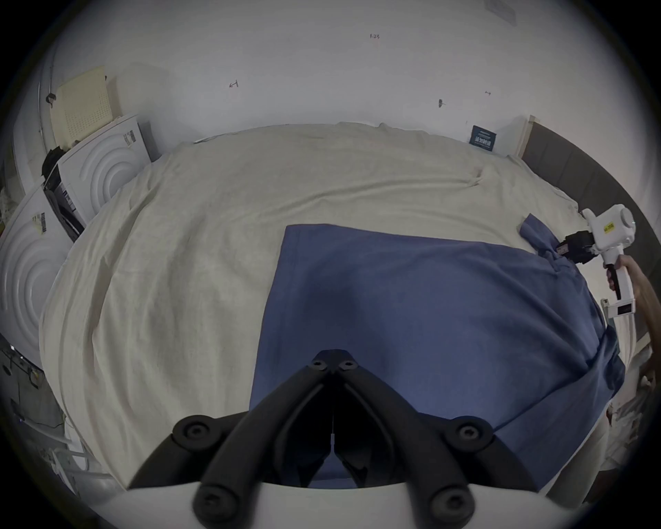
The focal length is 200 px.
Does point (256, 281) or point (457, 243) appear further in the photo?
point (457, 243)

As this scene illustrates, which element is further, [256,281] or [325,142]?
[325,142]

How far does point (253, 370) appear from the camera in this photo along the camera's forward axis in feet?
0.457

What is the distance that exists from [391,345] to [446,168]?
429 mm

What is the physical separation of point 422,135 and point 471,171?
0.370m

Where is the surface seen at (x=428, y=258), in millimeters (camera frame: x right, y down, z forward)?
(115, -8, 213)

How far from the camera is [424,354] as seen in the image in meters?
0.149

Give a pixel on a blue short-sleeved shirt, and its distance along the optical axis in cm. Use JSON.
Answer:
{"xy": [428, 305], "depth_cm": 17.9}

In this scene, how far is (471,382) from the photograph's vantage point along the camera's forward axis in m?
0.128

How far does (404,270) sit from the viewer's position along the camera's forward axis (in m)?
0.203

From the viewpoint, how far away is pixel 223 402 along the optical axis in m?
0.119

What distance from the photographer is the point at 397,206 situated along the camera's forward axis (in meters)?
0.271

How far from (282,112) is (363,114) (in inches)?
14.69

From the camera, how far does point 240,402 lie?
4.79 inches

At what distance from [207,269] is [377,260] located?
192 millimetres

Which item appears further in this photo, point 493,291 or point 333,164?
point 333,164

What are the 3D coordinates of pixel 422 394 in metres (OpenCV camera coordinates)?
(0.076, 0.107, 0.128)

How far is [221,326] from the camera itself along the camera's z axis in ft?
0.525
